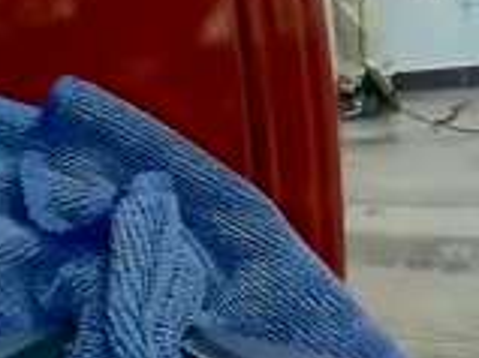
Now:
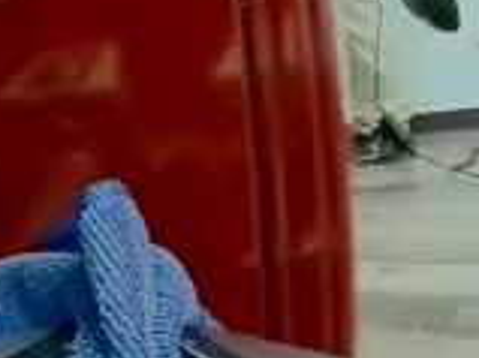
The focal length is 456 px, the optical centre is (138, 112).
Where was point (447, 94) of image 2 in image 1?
[430, 54]
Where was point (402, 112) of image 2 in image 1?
[385, 69]
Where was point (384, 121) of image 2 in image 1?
[367, 77]
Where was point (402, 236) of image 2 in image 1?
[385, 183]
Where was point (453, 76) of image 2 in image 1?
[436, 36]
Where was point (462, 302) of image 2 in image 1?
[445, 241]
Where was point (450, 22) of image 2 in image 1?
out of view
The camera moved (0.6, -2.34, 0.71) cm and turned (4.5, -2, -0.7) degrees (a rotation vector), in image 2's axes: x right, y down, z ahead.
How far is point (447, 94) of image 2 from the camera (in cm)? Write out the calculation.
Same point in image 1: (430, 54)
Lens distortion: too large to triangulate
Estimated depth: about 156.2 cm
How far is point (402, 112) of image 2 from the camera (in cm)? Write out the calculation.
Same point in image 1: (385, 69)
Lens distortion: too large to triangulate
Estimated depth: about 118.8 cm
